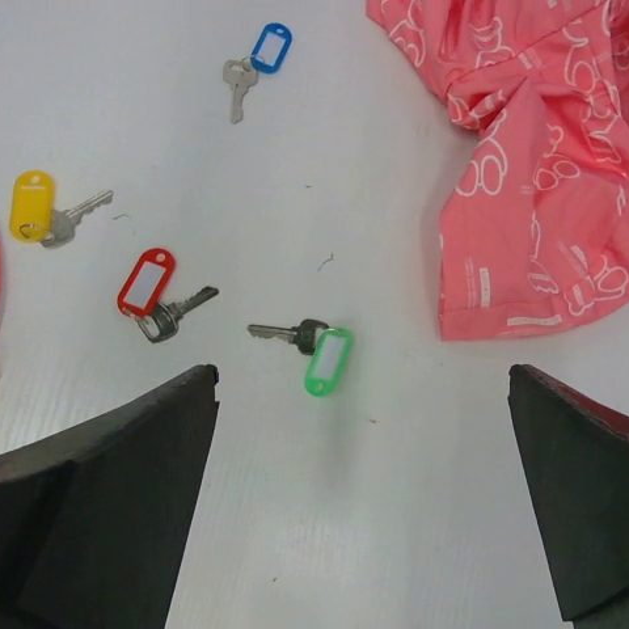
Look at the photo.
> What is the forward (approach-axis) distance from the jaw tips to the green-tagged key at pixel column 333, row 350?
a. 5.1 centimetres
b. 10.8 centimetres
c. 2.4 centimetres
b
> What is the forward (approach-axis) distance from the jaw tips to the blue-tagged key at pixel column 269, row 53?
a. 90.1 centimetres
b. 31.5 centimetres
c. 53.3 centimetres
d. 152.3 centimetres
b
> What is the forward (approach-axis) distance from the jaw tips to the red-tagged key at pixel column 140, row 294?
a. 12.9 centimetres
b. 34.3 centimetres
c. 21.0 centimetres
a
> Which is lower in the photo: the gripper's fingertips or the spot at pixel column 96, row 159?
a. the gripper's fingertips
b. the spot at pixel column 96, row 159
a
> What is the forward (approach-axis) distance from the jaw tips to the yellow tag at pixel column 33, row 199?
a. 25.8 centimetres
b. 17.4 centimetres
b
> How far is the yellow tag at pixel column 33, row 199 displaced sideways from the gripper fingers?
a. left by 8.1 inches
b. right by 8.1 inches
a
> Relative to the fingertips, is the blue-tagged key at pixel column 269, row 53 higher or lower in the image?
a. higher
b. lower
a
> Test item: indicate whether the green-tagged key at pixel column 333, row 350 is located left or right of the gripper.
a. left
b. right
a
